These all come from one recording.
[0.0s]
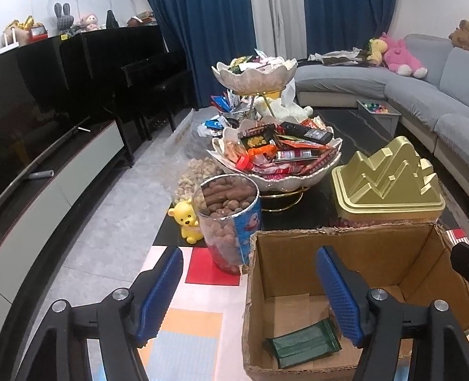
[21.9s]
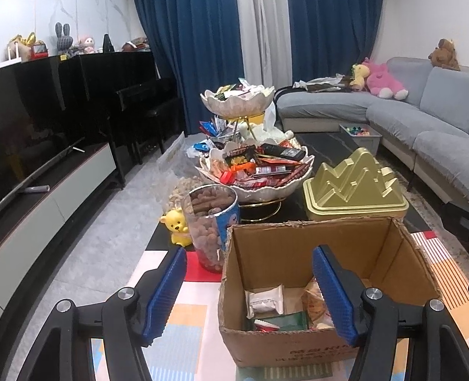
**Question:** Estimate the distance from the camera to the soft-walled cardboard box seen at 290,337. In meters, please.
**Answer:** 0.173 m

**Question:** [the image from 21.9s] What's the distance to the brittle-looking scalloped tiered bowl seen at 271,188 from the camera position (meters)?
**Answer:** 0.454 m

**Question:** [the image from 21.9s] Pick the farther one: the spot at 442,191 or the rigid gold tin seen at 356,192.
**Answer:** The spot at 442,191

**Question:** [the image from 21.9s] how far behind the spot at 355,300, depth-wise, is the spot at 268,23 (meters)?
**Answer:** 1.984 m

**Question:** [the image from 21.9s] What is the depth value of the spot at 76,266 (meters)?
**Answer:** 0.994 m

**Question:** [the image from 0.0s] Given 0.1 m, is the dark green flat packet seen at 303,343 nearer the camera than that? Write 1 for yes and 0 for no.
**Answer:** 0

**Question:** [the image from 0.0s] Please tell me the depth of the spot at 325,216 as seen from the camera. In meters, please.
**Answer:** 0.447 m

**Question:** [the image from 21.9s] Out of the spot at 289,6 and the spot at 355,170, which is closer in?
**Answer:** The spot at 355,170

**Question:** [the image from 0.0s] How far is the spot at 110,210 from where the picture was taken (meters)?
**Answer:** 1.269 m

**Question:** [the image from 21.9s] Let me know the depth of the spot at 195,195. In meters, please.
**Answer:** 0.425 m

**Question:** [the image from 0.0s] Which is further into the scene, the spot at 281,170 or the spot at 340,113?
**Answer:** The spot at 340,113

